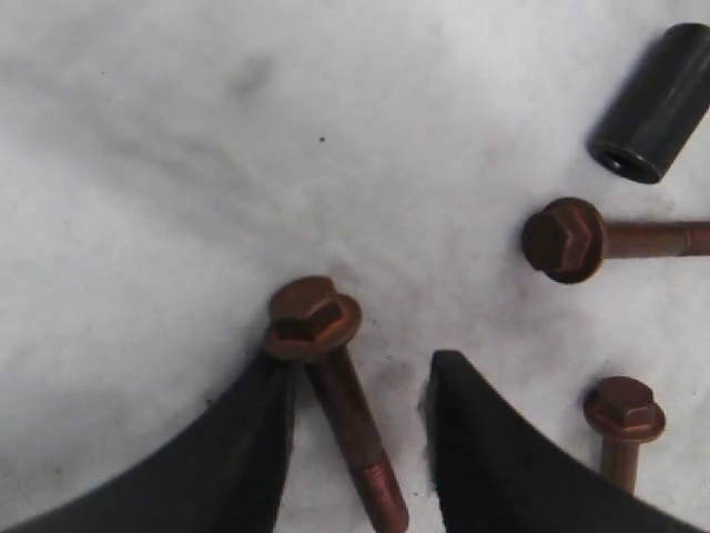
camera proximity pixel x=525, y=274 vs pixel x=215, y=247: pixel x=215, y=247
the bolt at x=334, y=379 → pixel x=216, y=421 length: 1.3 in
camera-to-bolt at x=334, y=379 distance: 4.4 in
pixel x=216, y=421 z-depth: 3.3 in
pixel x=517, y=508 range from camera: 2.5 in
